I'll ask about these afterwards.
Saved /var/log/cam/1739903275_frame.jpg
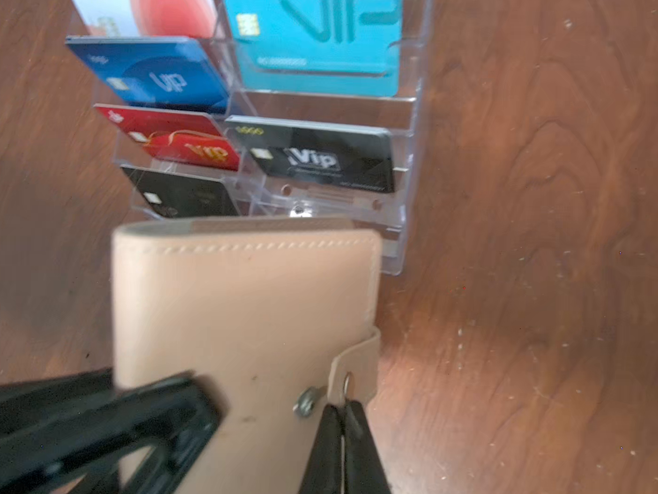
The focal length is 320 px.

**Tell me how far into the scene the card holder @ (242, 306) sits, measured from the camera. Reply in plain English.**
The camera is 8.7 cm from the card holder @ (242, 306).

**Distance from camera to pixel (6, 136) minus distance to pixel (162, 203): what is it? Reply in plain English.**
Pixel (6, 136) is farther by 10.9 cm.

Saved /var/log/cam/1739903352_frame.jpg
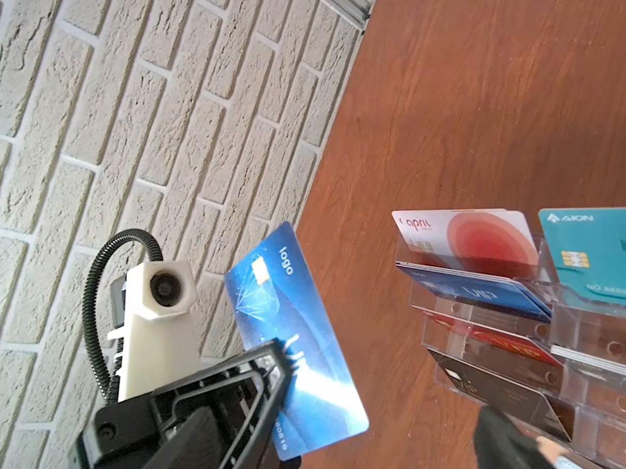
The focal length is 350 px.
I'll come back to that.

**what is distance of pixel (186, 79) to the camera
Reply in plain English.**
That's 57.0 cm.

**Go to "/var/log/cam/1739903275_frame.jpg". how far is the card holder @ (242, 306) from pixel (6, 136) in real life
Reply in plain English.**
Straight line: 43.3 cm.

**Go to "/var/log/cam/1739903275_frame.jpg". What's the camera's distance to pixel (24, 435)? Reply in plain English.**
The camera is 7.2 cm from pixel (24, 435).

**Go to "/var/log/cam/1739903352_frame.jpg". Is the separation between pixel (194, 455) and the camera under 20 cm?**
Yep

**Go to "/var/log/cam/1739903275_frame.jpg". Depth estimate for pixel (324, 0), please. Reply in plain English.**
The camera is 13.7 cm from pixel (324, 0).

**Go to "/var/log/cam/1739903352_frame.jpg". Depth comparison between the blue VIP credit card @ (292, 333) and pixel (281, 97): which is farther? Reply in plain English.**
Pixel (281, 97) is further away.

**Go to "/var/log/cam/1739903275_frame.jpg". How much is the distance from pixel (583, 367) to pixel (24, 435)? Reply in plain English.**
Approximately 23.1 cm.

